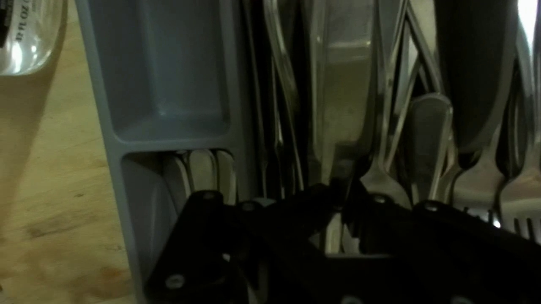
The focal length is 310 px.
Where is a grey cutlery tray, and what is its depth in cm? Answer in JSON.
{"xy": [168, 56], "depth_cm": 18.5}
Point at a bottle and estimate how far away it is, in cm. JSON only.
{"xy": [31, 17], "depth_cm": 15.9}
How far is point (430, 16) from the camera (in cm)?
16.4
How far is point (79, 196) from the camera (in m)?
0.21
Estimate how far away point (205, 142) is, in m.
0.15
